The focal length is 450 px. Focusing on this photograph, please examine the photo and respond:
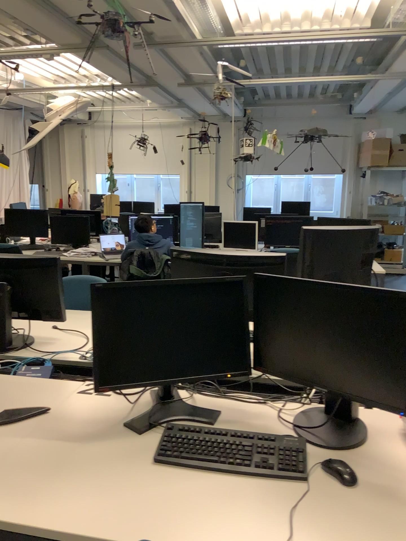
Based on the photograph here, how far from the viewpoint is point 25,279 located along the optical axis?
2289 mm

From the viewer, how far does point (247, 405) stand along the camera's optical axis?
1680 millimetres

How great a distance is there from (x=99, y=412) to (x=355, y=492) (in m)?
0.89

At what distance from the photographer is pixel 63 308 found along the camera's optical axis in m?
2.90

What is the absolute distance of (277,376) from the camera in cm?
161

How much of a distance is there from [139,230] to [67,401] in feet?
10.5

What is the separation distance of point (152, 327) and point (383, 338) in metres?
0.74

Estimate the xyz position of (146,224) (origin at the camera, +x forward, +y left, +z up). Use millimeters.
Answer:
(4754, 595, 429)

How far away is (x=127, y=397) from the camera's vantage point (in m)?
1.73

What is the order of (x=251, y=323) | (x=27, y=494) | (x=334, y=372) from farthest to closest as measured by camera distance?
(x=251, y=323) > (x=334, y=372) > (x=27, y=494)

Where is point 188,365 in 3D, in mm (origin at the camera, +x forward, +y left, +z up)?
(1565, 49, -352)

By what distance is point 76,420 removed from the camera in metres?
1.57

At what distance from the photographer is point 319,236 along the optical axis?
204cm

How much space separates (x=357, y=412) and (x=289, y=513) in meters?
0.60

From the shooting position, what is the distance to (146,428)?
1521mm

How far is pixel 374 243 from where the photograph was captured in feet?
6.90

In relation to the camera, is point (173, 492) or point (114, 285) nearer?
point (173, 492)

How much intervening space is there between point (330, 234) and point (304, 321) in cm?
67

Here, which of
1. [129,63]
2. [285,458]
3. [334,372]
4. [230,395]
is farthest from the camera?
[129,63]

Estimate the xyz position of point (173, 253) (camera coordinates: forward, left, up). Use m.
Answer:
(2.21, 0.14, 0.05)

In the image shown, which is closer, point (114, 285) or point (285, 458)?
point (285, 458)

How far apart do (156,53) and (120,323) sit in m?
3.61

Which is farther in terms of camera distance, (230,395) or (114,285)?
(230,395)
